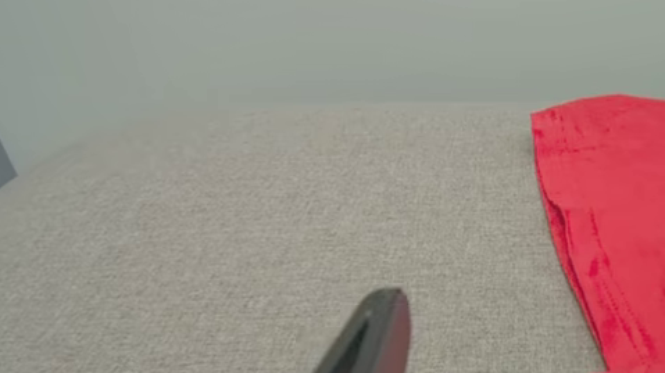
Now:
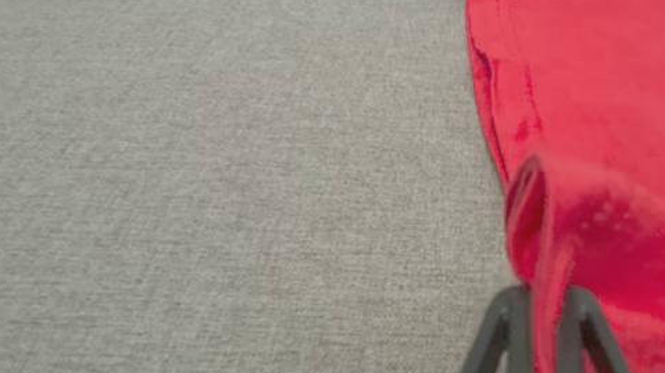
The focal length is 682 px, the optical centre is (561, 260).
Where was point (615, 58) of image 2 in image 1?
[662, 198]
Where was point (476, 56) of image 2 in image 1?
[550, 206]
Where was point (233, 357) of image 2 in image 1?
out of view
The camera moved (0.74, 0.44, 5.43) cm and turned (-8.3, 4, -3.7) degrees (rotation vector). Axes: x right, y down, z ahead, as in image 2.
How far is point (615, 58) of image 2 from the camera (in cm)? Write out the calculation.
Same point in image 1: (662, 198)
Lens distortion: small
Corrected for the turn = (662, 198) rotated by (8.3, -4, 3.7) degrees = (623, 103)
Parallax in y = 103 - 58 = 45 px
Pixels from centre = 103 - 260 = -157 px
Depth = (focal length · move down - pixels from centre · move ahead) / parallax = (682 · 0.44 - (-157) · 5.43) / 45 = (300.08 - (-852.51)) / 45 = 1152.59 / 45 = 25.6 cm
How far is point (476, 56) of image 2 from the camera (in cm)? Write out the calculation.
Same point in image 1: (550, 206)
Lens distortion: small
Corrected for the turn = (550, 206) rotated by (8.3, -4, 3.7) degrees = (508, 102)
Parallax in y = 102 - 56 = 46 px
Pixels from centre = 102 - 260 = -158 px
Depth = (focal length · move down - pixels from centre · move ahead) / parallax = (682 · 0.44 - (-158) · 5.43) / 46 = (300.08 - (-857.94)) / 46 = 1158.02 / 46 = 25.2 cm
